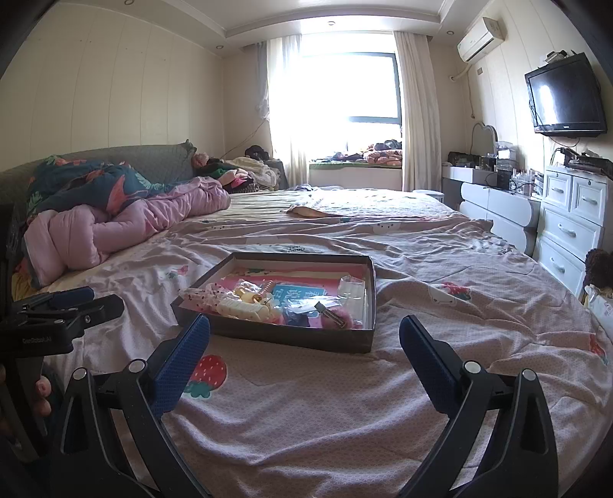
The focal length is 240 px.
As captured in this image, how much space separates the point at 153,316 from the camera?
1.095 feet

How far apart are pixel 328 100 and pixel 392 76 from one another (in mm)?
1107

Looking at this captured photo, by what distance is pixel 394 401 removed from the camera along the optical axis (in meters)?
0.185

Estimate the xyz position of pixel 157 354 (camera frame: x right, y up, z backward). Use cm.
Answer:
(-5.6, -4.0, -7.2)

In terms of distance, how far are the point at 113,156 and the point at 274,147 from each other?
1.999 metres

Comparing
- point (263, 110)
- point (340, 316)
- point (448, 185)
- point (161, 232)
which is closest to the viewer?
point (340, 316)

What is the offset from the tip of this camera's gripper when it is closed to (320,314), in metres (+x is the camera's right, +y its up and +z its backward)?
(0.020, -0.041, -0.155)

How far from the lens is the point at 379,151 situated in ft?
8.918

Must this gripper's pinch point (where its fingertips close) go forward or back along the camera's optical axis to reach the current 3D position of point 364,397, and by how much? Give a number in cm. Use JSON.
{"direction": "forward", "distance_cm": 6.9}

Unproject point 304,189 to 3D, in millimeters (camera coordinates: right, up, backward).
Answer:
(2, 679, -2528)

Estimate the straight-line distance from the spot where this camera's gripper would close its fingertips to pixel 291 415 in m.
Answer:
0.133

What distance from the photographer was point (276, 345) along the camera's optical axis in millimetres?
282

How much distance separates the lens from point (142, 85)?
4.706 feet

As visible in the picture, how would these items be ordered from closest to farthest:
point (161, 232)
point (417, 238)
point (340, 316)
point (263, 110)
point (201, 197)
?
1. point (340, 316)
2. point (417, 238)
3. point (161, 232)
4. point (201, 197)
5. point (263, 110)

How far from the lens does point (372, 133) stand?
2981mm

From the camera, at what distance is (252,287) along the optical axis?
1.317 ft

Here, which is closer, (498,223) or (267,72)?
(498,223)

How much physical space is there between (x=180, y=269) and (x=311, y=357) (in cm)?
41.9

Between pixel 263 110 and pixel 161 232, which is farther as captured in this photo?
pixel 263 110

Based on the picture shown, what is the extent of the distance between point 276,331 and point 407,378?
165 millimetres

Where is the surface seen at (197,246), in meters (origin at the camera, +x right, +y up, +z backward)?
(-0.328, 0.016, -0.676)

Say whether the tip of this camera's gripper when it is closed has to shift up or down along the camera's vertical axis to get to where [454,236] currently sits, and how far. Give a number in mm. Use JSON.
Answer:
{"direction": "up", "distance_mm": 82}

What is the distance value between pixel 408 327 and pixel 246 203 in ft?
4.938

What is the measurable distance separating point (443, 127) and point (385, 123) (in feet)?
2.908

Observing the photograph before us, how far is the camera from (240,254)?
518 mm

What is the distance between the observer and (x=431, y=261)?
0.474m

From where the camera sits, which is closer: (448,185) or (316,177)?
(448,185)
